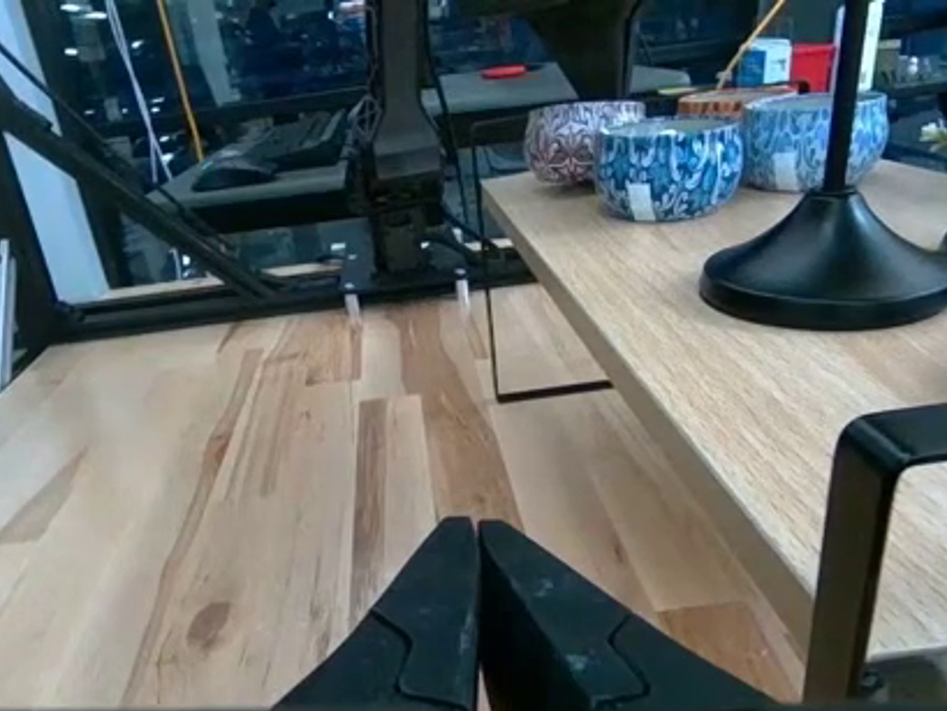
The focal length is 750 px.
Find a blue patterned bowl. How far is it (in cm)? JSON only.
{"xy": [670, 160], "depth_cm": 31.1}
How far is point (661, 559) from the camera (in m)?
0.35
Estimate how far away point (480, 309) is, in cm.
69.3
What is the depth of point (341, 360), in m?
0.62
